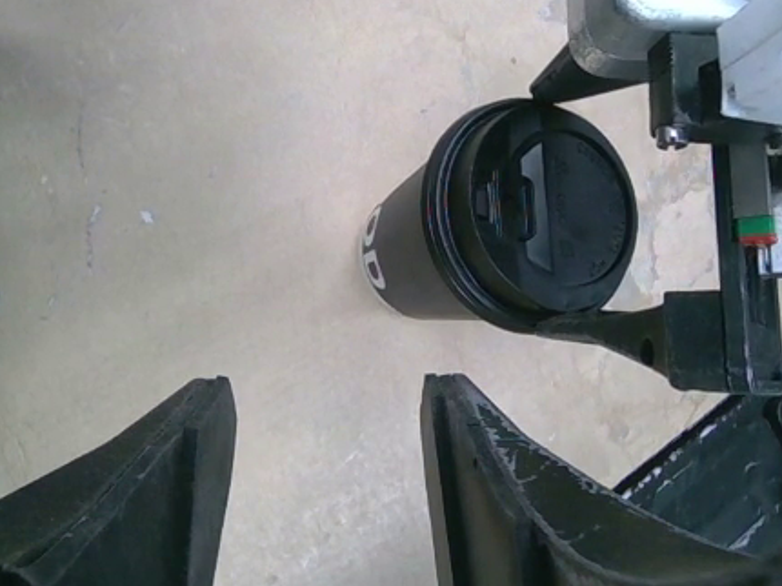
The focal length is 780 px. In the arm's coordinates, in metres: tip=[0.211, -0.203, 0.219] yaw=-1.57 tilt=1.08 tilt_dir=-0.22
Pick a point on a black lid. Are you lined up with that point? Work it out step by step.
Black lid: at (539, 188)
Where the gripper would land if lowered straight down: (167, 409)
Offset right in the image ≈ 0.111 m
Offset up in the image ≈ 0.079 m
Image right, in the arm's axes = (cos(yaw), sin(yaw)) = (cos(-1.57), sin(-1.57)) = (0.001, -1.000)
Image up, in the arm's axes = (-sin(yaw), cos(yaw)) = (1.000, 0.001)
Move = offset right * image right + offset up * image up = 0.111 * (0.001, -1.000) + 0.079 * (1.000, 0.001) = (0.079, -0.111) m
New position = tip + move = (0.211, -0.203) + (0.079, -0.111) = (0.290, -0.314) m
Distance to move = sqrt(0.079^2 + (-0.111)^2) = 0.136 m
Lined up (within 0.02 m)? 0.136 >= 0.02, so no
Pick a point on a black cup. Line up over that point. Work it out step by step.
Black cup: at (497, 242)
Where the gripper would land if lowered straight down: (167, 409)
Offset right in the image ≈ 0.092 m
Offset up in the image ≈ 0.056 m
Image right, in the arm's axes = (cos(yaw), sin(yaw)) = (cos(-1.57), sin(-1.57)) = (0.001, -1.000)
Image up, in the arm's axes = (-sin(yaw), cos(yaw)) = (1.000, 0.001)
Move = offset right * image right + offset up * image up = 0.092 * (0.001, -1.000) + 0.056 * (1.000, 0.001) = (0.056, -0.092) m
New position = tip + move = (0.211, -0.203) + (0.056, -0.092) = (0.267, -0.295) m
Distance to move = sqrt(0.056^2 + (-0.092)^2) = 0.108 m
Already lined up (within 0.02 m)? 0.108 >= 0.02, so no
